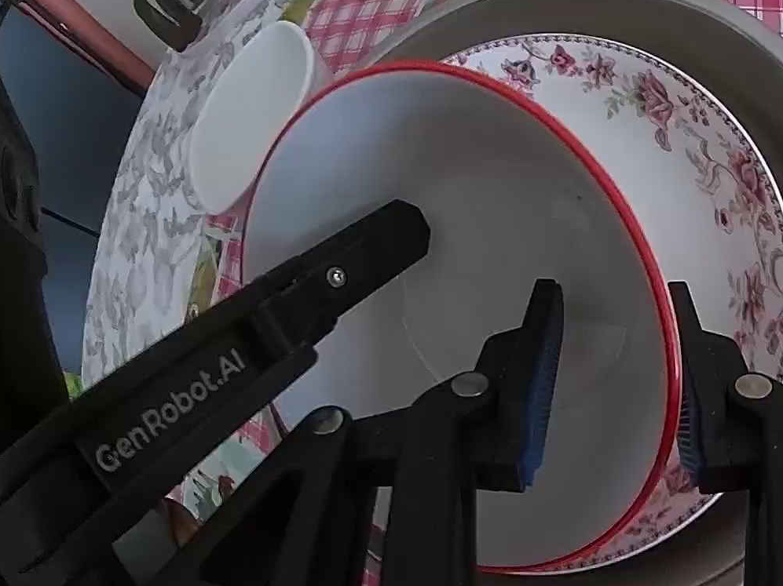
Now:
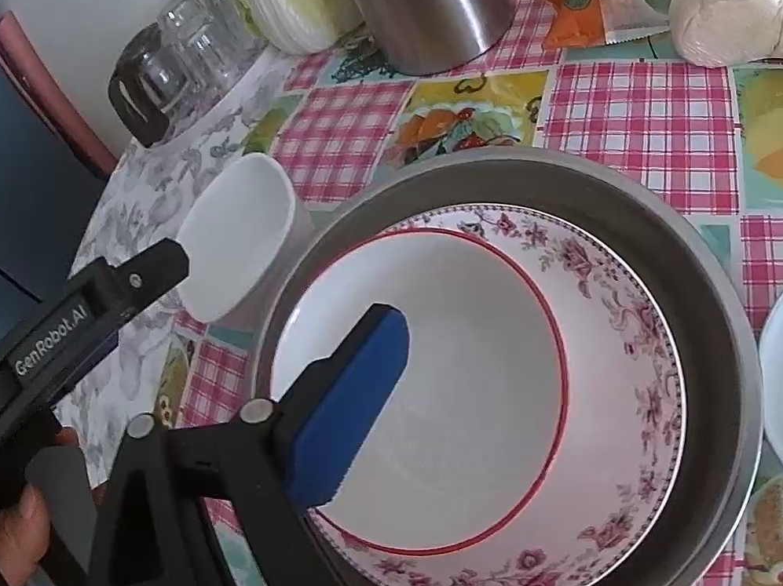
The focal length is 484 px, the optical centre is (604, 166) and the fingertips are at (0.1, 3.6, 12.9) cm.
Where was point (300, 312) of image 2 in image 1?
[277, 159]
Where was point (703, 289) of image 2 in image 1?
out of view
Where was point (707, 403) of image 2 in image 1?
out of view
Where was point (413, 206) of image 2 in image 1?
[449, 46]
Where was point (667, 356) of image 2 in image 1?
[775, 228]
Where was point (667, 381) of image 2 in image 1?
[774, 264]
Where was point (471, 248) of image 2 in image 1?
[493, 93]
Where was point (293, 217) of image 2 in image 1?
[312, 79]
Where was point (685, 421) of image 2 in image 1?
out of view
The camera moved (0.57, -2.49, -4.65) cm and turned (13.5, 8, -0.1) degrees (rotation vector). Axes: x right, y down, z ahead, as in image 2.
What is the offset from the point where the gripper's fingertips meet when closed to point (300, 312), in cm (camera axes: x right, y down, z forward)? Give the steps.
Match in image 1: (277, 159)
Lens distortion: too large to triangulate
Depth ≈ 15.3 cm
Right of the camera ≈ -11.7 cm
Down from the camera ≈ 5.6 cm
Offset = (right, down, depth) - fingertips = (-11.7, 5.6, 15.3) - (0.1, 3.6, 12.9) = (-11.8, 2.0, 2.4) cm
Between the fingers? no
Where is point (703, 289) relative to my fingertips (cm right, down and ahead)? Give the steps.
Match in image 1: out of view, so can't triangulate
Depth ≈ 18.5 cm
Right of the camera ≈ 3.9 cm
Down from the camera ≈ 4.9 cm
Offset = (right, down, depth) - fingertips = (3.9, 4.9, 18.5) - (0.1, 3.6, 12.9) = (3.8, 1.3, 5.6) cm
Between the fingers? no
